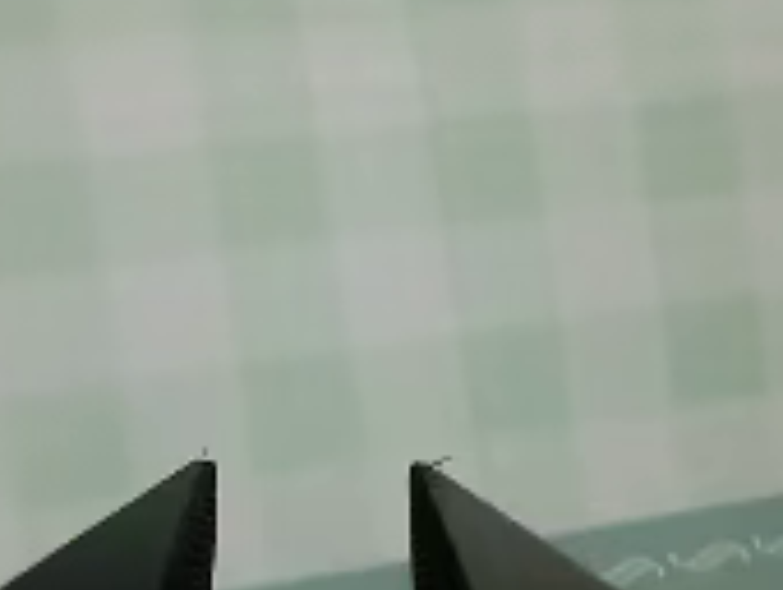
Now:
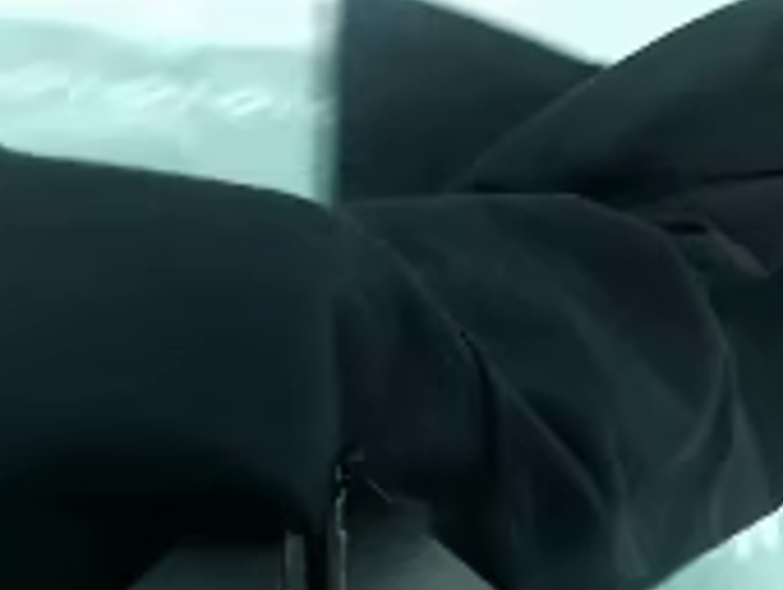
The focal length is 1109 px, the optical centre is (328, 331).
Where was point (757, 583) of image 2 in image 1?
out of view
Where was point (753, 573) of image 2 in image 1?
out of view
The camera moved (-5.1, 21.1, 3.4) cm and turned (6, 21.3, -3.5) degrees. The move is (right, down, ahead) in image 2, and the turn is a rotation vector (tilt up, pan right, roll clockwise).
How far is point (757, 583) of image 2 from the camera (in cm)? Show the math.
In image 1: out of view, so can't triangulate
Depth by eye ≈ 45.8 cm
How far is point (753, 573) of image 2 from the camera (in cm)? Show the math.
In image 1: out of view, so can't triangulate
Depth by eye ≈ 45.8 cm
